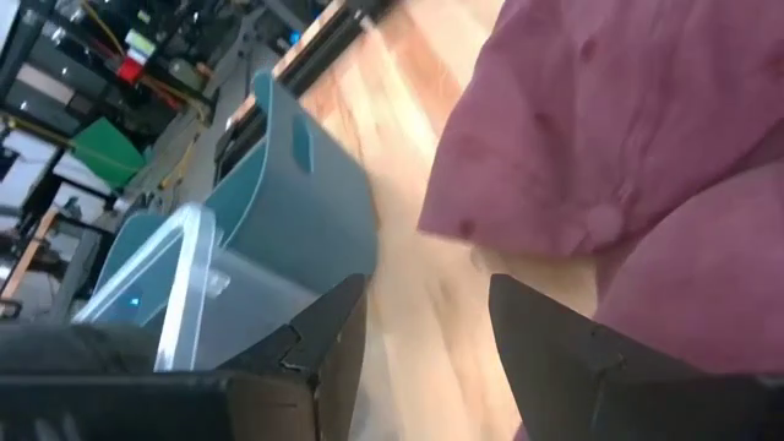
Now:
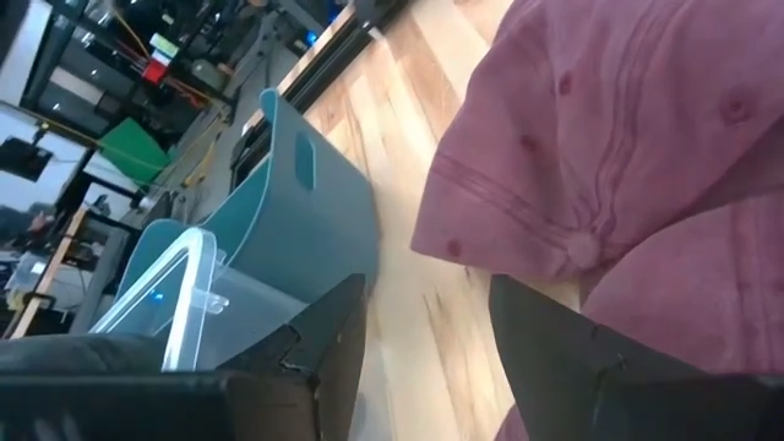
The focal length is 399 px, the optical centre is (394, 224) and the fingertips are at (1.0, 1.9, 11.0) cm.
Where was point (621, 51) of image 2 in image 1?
[652, 12]
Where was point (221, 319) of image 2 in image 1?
[220, 304]
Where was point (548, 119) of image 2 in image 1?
[564, 92]
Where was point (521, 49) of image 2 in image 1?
[534, 20]
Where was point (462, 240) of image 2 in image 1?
[474, 219]
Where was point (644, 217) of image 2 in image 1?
[676, 184]
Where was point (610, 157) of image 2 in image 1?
[639, 122]
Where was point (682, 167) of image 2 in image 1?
[721, 127]
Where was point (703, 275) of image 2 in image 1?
[753, 239]
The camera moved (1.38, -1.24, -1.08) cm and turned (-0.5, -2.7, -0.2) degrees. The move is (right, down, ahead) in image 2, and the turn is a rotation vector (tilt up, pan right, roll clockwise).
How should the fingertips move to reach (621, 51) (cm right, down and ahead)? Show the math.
In image 1: (652, 12)
Lens distortion: small
Corrected for the turn = (652, 12) rotated by (0.5, 2.7, 0.2) degrees = (682, 1)
Shift in x = 682 - 621 = 61 px
Pixels from centre = 682 - 394 = 288 px
Depth = (focal length × move right - pixels from centre × move ahead) / shift = (399 × 1.38 - 288 × (-1.08)) / 61 = (550.62 - (-311.04)) / 61 = 861.66 / 61 = 14.1 cm
Right of the camera = (x - centre x) × depth / focal length = (621 - 394) × 14.1 / 399 = 8.0 cm
Down from the camera = (y - centre y) × depth / focal length = (51 - 224) × 14.1 / 399 = -6.1 cm
From the fingertips = (right, down, depth) - fingertips = (8.0, -6.1, 14.1) - (1.0, 1.9, 11.0) = (7.0, -8.0, 3.1) cm
Between the fingers? no
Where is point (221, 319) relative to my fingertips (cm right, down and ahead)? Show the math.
In image 1: (220, 304)
Lens distortion: small
Corrected for the turn = (220, 304) rotated by (0.5, 2.7, 0.2) degrees = (242, 298)
Shift in x = 242 - 221 = 21 px
Pixels from centre = 242 - 394 = -152 px
Depth = (focal length × move right - pixels from centre × move ahead) / shift = (399 × 1.38 - (-152) × (-1.08)) / 21 = (550.62 - 164.16) / 21 = 386.46 / 21 = 18.4 cm
Right of the camera = (x - centre x) × depth / focal length = (221 - 394) × 18.4 / 399 = -8.0 cm
Down from the camera = (y - centre y) × depth / focal length = (319 - 224) × 18.4 / 399 = 4.4 cm
From the fingertips = (right, down, depth) - fingertips = (-8.0, 4.4, 18.4) - (1.0, 1.9, 11.0) = (-9.0, 2.5, 7.4) cm
Between the fingers? no
